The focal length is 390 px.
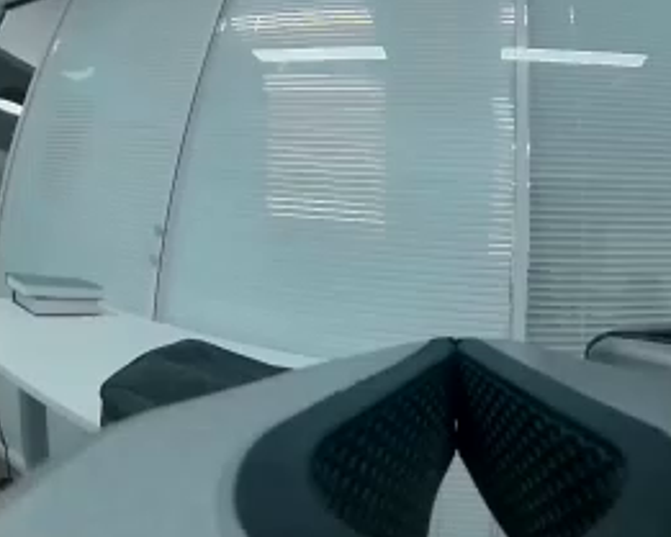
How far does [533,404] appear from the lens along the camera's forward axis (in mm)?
77

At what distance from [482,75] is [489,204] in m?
0.398

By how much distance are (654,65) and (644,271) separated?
0.642m

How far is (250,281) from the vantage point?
4.002ft

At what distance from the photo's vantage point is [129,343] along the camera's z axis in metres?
1.030

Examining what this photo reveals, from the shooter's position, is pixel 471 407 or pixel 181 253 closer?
pixel 471 407

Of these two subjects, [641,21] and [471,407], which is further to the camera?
[641,21]

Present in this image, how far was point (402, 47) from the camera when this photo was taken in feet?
3.507

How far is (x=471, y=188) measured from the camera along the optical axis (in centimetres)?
99.5

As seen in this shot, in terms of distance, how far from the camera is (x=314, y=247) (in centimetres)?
115.1

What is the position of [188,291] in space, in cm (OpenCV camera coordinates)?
(-46.4, 8.3, 129.7)

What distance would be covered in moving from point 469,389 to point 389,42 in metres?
1.234

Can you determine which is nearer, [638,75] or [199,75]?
[638,75]

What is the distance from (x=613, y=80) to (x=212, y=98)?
4.384 feet

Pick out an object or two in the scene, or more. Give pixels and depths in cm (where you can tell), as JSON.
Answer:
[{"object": "table", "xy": [16, 337]}, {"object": "backpack", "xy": [186, 381], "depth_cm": 62.8}]

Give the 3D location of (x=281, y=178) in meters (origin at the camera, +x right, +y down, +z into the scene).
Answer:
(-0.171, -0.266, 1.193)

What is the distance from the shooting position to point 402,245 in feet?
3.486

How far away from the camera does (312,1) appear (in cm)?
118.9
